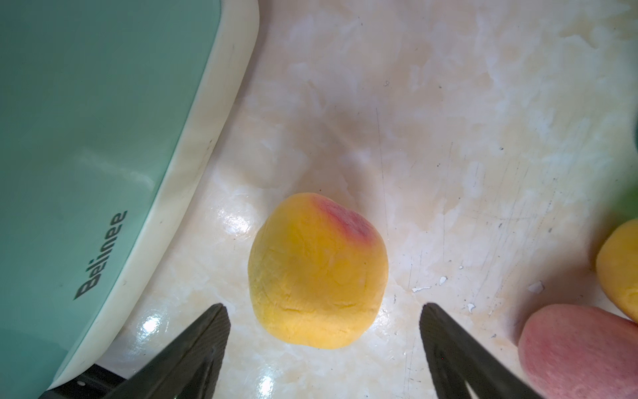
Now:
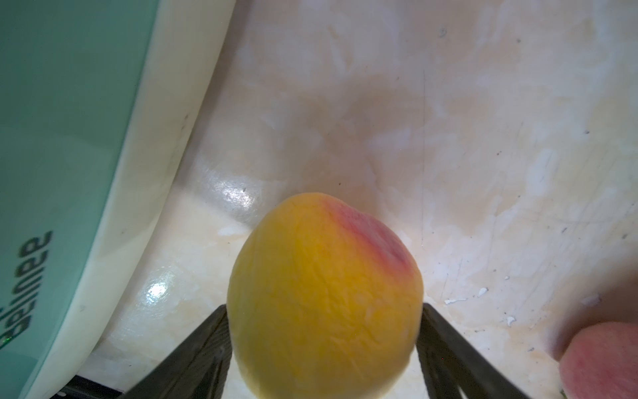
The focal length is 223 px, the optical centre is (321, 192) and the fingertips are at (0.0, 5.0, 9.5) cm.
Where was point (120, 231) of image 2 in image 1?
[160, 221]
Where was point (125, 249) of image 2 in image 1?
[160, 237]
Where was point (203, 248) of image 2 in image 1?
[214, 244]
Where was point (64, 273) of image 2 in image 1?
[123, 247]
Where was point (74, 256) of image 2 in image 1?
[131, 234]
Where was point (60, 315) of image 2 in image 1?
[111, 284]
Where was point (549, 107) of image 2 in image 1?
[470, 131]
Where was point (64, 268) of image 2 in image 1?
[124, 243]
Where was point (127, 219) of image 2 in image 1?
[165, 212]
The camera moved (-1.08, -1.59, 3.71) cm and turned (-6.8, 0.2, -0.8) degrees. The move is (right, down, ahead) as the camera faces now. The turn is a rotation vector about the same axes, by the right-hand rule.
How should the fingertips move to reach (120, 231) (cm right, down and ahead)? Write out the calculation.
Same point in image 1: (160, 221)
Lens distortion: small
Corrected for the turn = (160, 221) rotated by (6.8, -0.2, 0.8) degrees = (160, 192)
Shift in x = 160 − 120 = 40 px
Pixels from centre = 160 − 321 = -161 px
Depth = (focal length × move right − pixels from centre × move ahead) / shift = (223 × (-1.08) − (-161) × 3.71) / 40 = (-240.84 − (-597.31)) / 40 = 356.47 / 40 = 8.9 cm
Right of the camera = (x − centre x) × depth / focal length = (120 − 321) × 8.9 / 223 = -8.0 cm
Down from the camera = (y − centre y) × depth / focal length = (231 − 192) × 8.9 / 223 = 1.6 cm
Offset = (right, down, depth) − fingertips = (-8.0, 1.6, 8.9) − (0.0, 5.0, 9.5) = (-8.0, -3.4, -0.6) cm
Is that point where the fingertips would close? no
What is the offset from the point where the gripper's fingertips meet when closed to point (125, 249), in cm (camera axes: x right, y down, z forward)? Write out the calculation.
Same point in image 1: (160, 237)
Lens distortion: small
Corrected for the turn = (160, 237) rotated by (6.8, -0.2, 0.8) degrees = (161, 208)
Shift in y = 208 − 249 = -41 px
Pixels from centre = 208 − 192 = 16 px
Depth = (focal length × move down − pixels from centre × move ahead) / shift = (223 × (-1.59) − 16 × 3.71) / (-41) = (-354.57 − 59.36) / (-41) = -413.93 / (-41) = 10.1 cm
Right of the camera = (x − centre x) × depth / focal length = (125 − 321) × 10.1 / 223 = -8.9 cm
Down from the camera = (y − centre y) × depth / focal length = (249 − 192) × 10.1 / 223 = 2.6 cm
Offset = (right, down, depth) − fingertips = (-8.9, 2.6, 10.1) − (0.0, 5.0, 9.5) = (-8.9, -2.4, 0.6) cm
Is that point where the fingertips would close? no
